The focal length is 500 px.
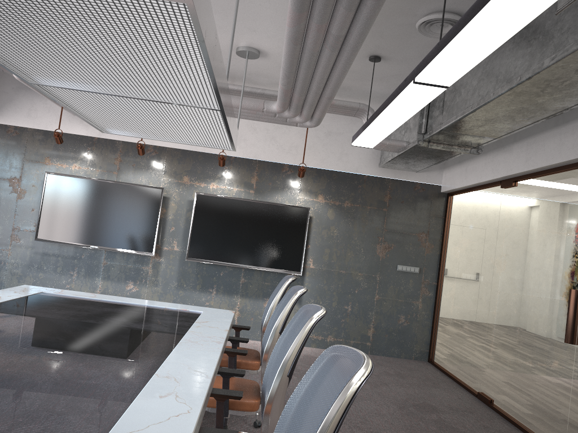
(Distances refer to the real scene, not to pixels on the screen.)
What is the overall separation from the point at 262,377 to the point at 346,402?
1.96 m

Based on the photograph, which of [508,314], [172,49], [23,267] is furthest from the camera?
[23,267]

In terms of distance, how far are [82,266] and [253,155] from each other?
9.30ft

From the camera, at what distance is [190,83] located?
302 cm

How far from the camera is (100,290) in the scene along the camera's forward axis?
693cm

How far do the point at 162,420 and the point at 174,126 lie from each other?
304 cm

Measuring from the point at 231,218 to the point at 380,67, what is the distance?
293cm

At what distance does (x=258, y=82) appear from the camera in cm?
621

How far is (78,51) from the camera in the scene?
8.85ft

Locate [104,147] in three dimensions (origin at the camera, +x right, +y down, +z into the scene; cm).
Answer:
(-259, -96, 701)

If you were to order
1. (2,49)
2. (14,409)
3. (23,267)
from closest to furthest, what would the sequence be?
(14,409)
(2,49)
(23,267)

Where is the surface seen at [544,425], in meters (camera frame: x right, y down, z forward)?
(2.19, 1.79, 4.29)

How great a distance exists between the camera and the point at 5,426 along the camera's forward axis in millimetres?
1593

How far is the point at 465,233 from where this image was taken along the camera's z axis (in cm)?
650

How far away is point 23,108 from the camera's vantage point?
22.9ft

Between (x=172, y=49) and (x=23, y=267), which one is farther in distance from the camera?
(x=23, y=267)

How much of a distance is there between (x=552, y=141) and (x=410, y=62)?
1505 millimetres

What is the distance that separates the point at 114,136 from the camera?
7.03m

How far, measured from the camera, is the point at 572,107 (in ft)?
11.9

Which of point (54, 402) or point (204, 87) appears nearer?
point (54, 402)

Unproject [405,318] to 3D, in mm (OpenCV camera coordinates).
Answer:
(1666, 1465, 7156)

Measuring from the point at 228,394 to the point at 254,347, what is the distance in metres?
4.18

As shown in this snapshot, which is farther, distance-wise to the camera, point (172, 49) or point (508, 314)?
point (508, 314)
